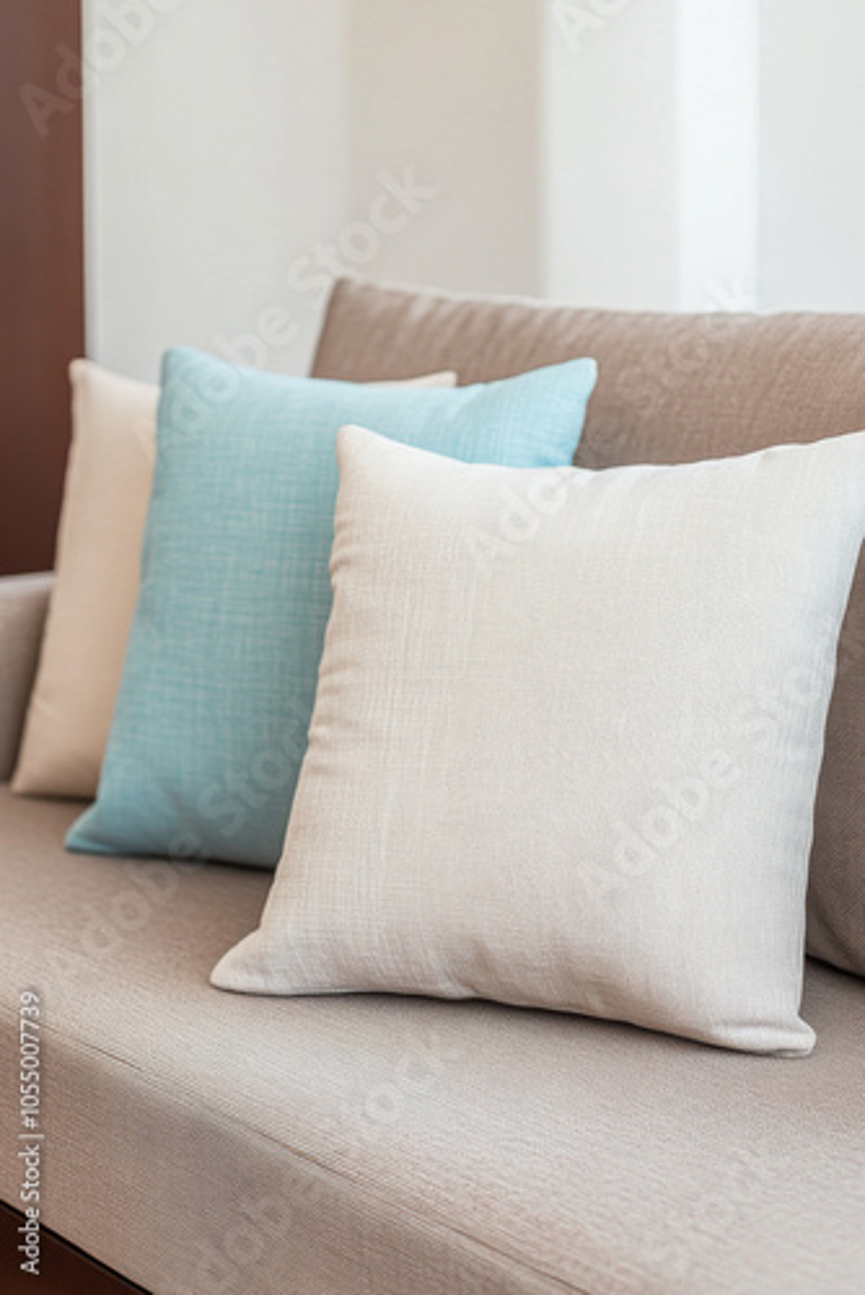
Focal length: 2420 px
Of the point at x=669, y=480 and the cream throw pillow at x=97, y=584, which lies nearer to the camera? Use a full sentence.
Measured from the camera, the closer of the point at x=669, y=480 and the cream throw pillow at x=97, y=584 is the point at x=669, y=480.
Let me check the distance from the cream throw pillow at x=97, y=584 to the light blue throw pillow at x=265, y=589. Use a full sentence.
The 3D distance between the cream throw pillow at x=97, y=584 and the light blue throw pillow at x=265, y=589 comes to 0.31 m.
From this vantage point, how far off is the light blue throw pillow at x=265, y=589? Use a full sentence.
The camera is separated from the light blue throw pillow at x=265, y=589 by 2.15 m.
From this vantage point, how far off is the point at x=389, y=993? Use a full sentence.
The distance from the camera to the point at x=389, y=993 is 1.91 m.
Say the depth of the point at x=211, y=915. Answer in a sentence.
The distance between the camera and the point at x=211, y=915 comes out to 2.10 m.
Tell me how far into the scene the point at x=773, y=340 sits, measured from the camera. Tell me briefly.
The depth of the point at x=773, y=340 is 2.12 m.
